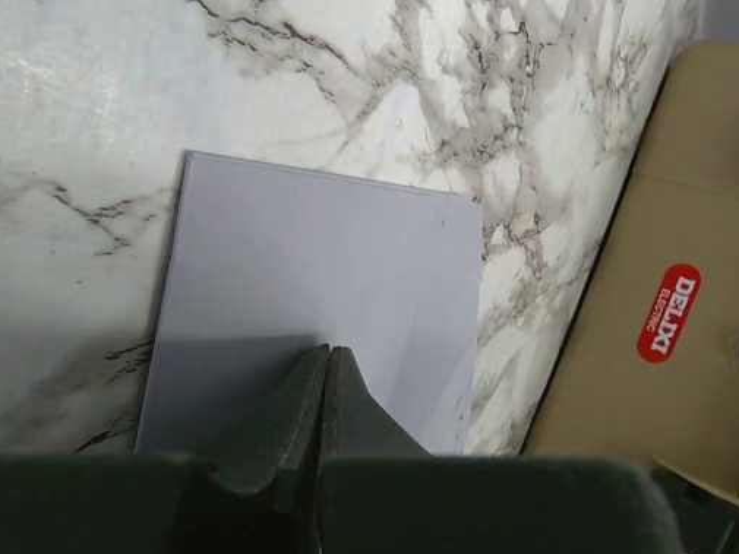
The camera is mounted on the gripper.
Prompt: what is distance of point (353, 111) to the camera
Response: Its depth is about 12.9 cm.

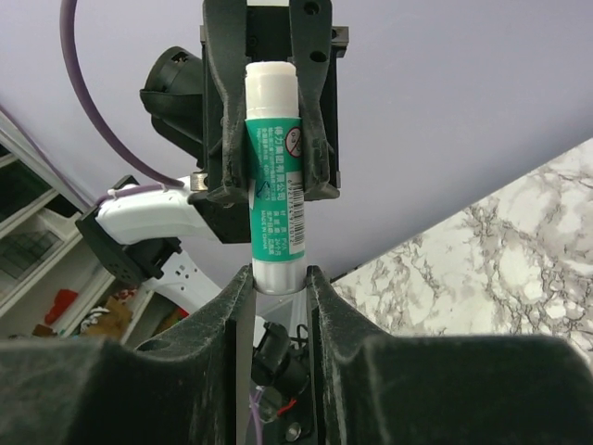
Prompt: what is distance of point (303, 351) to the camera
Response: Its depth is about 70.0 cm.

